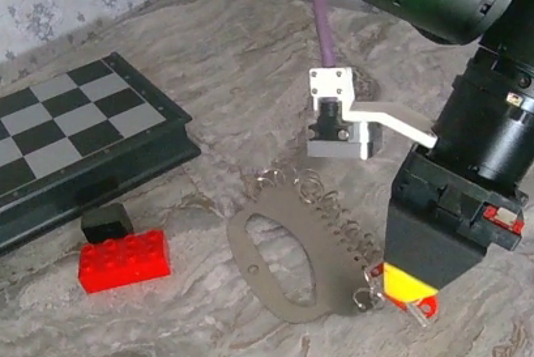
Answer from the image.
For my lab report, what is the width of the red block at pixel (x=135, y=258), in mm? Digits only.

34

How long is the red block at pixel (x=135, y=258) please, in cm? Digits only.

6.5

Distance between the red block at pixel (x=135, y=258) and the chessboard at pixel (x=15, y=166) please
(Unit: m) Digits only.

0.152

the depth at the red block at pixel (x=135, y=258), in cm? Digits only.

37.7

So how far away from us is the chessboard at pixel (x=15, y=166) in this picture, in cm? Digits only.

43.4

